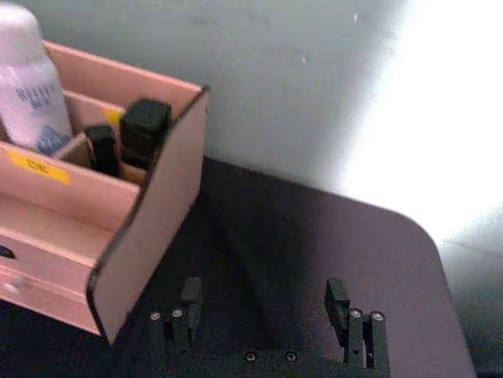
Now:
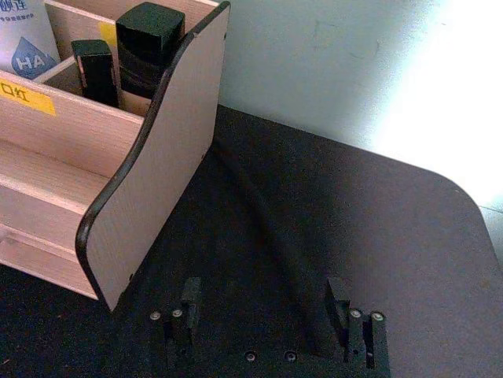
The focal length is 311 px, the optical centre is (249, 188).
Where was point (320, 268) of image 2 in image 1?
[291, 303]
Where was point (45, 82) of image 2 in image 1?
[62, 158]
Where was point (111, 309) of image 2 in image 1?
[111, 343]
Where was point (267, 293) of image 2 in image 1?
[245, 326]
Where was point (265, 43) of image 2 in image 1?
[243, 108]
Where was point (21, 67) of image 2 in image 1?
[43, 146]
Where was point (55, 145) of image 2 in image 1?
[67, 205]
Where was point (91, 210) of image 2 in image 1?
[99, 263]
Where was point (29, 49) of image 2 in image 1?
[50, 132]
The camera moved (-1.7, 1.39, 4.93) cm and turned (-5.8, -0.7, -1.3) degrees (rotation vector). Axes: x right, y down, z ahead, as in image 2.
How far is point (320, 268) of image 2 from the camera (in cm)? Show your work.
In image 1: (291, 303)
Lens distortion: small
Corrected for the turn = (291, 303) rotated by (5.8, 0.7, 1.3) degrees = (291, 269)
Shift in x = 291 - 320 = -29 px
Pixels from centre = 291 - 249 = 42 px
Depth = (focal length * move right - pixels from centre * move ahead) / shift = (311 * (-1.7) - 42 * 4.93) / (-29) = (-528.7 - 207.06) / (-29) = -735.76 / (-29) = 25.4 cm
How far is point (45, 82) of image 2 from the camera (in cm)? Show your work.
In image 1: (62, 158)
Lens distortion: small
Corrected for the turn = (62, 158) rotated by (5.8, 0.7, 1.3) degrees = (65, 122)
Shift in y = 122 - 82 = 40 px
Pixels from centre = 122 - 188 = -66 px
Depth = (focal length * move down - pixels from centre * move ahead) / shift = (311 * 1.39 - (-66) * 4.93) / 40 = (432.29 - (-325.38)) / 40 = 757.67 / 40 = 18.9 cm
